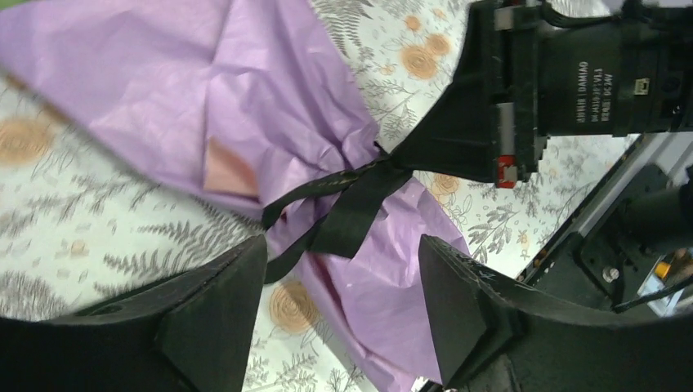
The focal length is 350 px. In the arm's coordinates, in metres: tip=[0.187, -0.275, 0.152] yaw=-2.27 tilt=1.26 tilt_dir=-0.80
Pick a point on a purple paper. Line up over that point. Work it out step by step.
Purple paper: at (189, 77)
Where the gripper would land: (294, 287)
Error right in the picture ≈ -0.093 m
Error up in the picture ≈ 0.145 m
Picture right, in the arm's axes = (cos(yaw), sin(yaw)) = (cos(-2.27), sin(-2.27)) = (-0.644, -0.765)
Picture up, in the arm's axes = (-sin(yaw), cos(yaw)) = (0.765, -0.644)
Move = error right × picture right + error up × picture up = -0.093 × (-0.644, -0.765) + 0.145 × (0.765, -0.644) = (0.171, -0.022) m
New position = tip + move = (0.187, -0.275) + (0.171, -0.022) = (0.358, -0.297) m
Distance to move = √(0.171² + (-0.022)²) = 0.172 m
Lined up to begin with (within 0.02 m)? 0.172 ≥ 0.02, so no
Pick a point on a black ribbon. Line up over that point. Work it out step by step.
Black ribbon: at (367, 184)
Where the gripper would land: (294, 287)
Error right in the picture ≈ 0.037 m
Error up in the picture ≈ 0.063 m
Picture right, in the arm's axes = (cos(yaw), sin(yaw)) = (cos(-2.27), sin(-2.27)) = (-0.644, -0.765)
Picture up, in the arm's axes = (-sin(yaw), cos(yaw)) = (0.765, -0.644)
Move = error right × picture right + error up × picture up = 0.037 × (-0.644, -0.765) + 0.063 × (0.765, -0.644) = (0.024, -0.069) m
New position = tip + move = (0.187, -0.275) + (0.024, -0.069) = (0.211, -0.344) m
Distance to move = √(0.024² + (-0.069)²) = 0.073 m
Lined up to begin with (within 0.02 m)? 0.073 ≥ 0.02, so no
